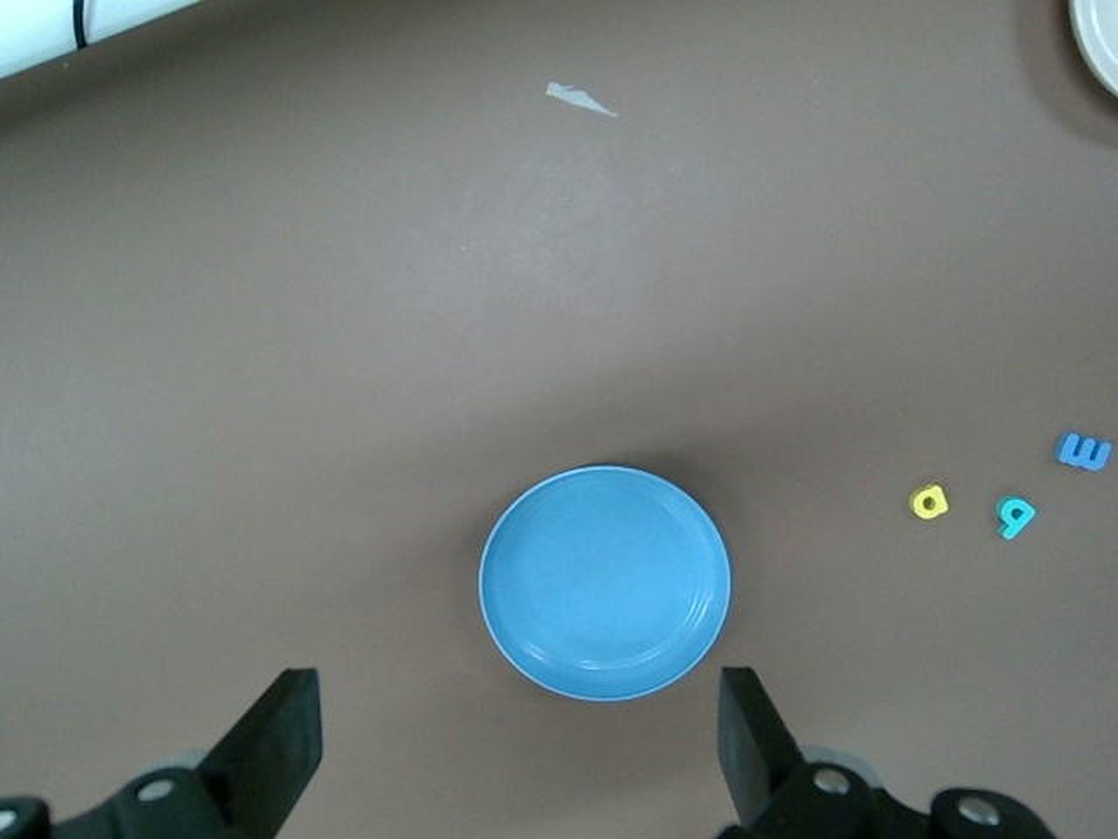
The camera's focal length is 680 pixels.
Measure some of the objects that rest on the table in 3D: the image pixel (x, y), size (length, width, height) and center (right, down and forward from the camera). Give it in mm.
1. blue plate: [598, 582]; [192, 186, 21]; [36, 132, 542] mm

